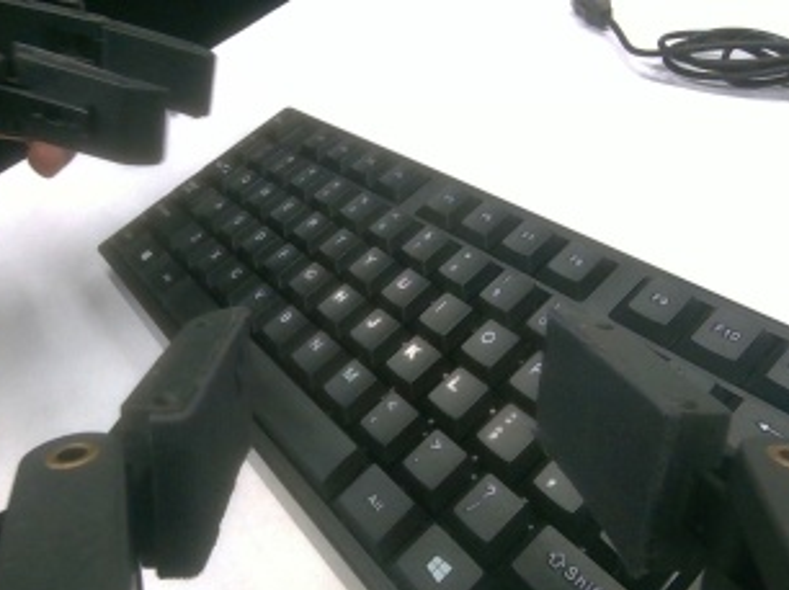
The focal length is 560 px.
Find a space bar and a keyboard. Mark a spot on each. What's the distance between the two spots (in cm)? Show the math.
Space bar: at (321, 449), depth ≈ 16.6 cm
Keyboard: at (400, 276), depth ≈ 19.8 cm
Offset across the image ≈ 5.9 cm
Depth offset = 19.8 - 16.6 = 3.2 cm
Straight-line distance = √(offset across the image² + depth offset²) = √(5.9² + 3.2²) = 6.7 cm
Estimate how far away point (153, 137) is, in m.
0.16
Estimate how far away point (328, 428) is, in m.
0.17
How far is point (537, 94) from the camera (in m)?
0.28
